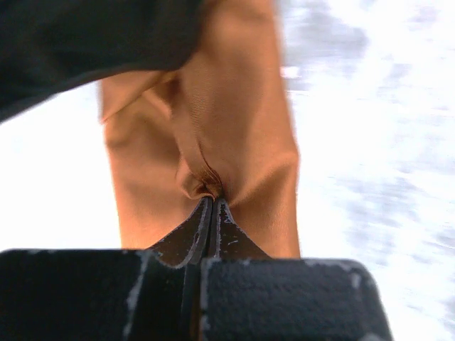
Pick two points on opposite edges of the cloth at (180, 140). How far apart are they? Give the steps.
True size ≈ 10.0 cm
Opposite edges: (108, 152), (290, 122)
Size in the image = √((290 - 108)² + (152 - 122)²) = 184 px
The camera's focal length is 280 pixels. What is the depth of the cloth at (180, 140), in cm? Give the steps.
Depth = focal length · true size / size in the image = 280 · 10.0 / 184 = 15.2 cm
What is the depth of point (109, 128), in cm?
14.9
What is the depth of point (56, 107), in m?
0.150
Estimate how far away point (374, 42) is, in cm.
12.8
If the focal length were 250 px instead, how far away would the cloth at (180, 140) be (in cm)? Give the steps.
Depth = focal length · true size / size in the image = 250 · 10.0 / 184 = 13.6 cm
